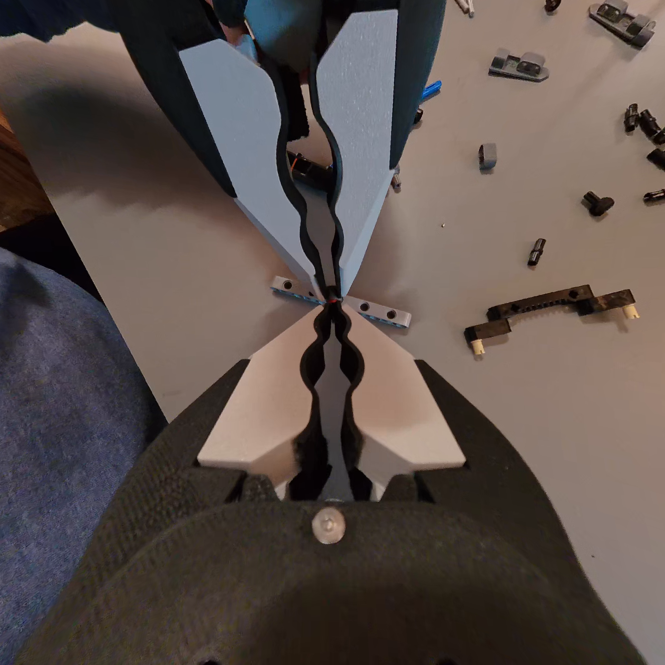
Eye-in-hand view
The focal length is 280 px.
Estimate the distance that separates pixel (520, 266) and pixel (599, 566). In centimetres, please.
Somewhere around 15.8cm.

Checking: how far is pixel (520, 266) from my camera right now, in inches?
Around 6.6in.

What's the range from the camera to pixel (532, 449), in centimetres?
14.8cm.

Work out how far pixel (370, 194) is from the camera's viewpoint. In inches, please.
Estimated at 4.3in.

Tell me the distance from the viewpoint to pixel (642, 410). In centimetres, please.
Depth: 14.7cm.

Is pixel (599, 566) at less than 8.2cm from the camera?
no

